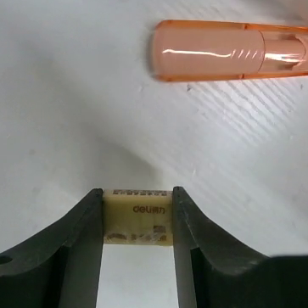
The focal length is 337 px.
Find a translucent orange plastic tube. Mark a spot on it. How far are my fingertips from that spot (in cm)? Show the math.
Where the fingertips would meet: pixel (139, 195), depth ≈ 14.9 cm
Translucent orange plastic tube: pixel (243, 49), depth ≈ 14.2 cm
Forward = object depth - fingertip depth = 14.2 - 14.9 = -0.7 cm
Right of the fingertips ≈ 4.4 cm
Down from the fingertips ≈ -6.3 cm
Distance = √(forward² + right² + down²) = √((-0.7)² + 4.4² + (-6.3)²) = 7.7 cm
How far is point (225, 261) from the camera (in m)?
0.07
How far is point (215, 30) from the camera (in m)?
0.14
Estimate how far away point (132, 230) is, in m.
0.14
